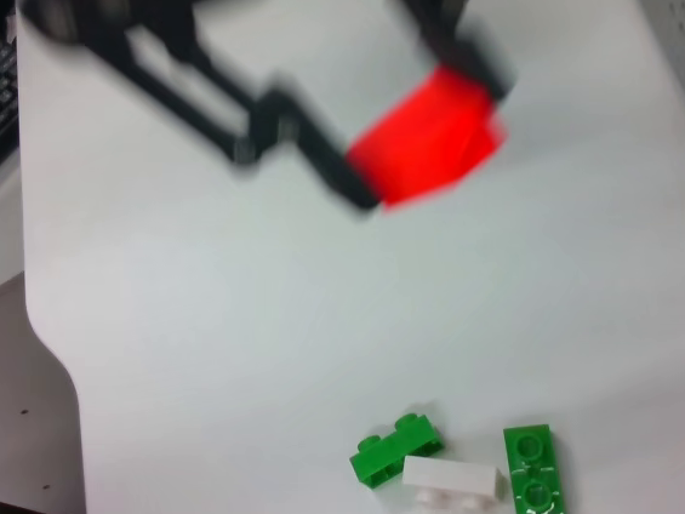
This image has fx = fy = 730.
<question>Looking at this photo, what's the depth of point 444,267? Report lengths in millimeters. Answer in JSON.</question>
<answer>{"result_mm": 292}</answer>
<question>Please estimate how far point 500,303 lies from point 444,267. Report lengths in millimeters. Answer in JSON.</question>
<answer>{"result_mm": 28}</answer>
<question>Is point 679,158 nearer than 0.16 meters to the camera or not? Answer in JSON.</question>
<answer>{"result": false}</answer>
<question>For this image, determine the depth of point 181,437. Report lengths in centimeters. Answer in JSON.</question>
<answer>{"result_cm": 29.8}</answer>
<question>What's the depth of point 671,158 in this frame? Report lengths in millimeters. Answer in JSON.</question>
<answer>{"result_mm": 280}</answer>
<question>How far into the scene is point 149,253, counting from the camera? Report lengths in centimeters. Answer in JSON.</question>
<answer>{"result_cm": 34.6}</answer>
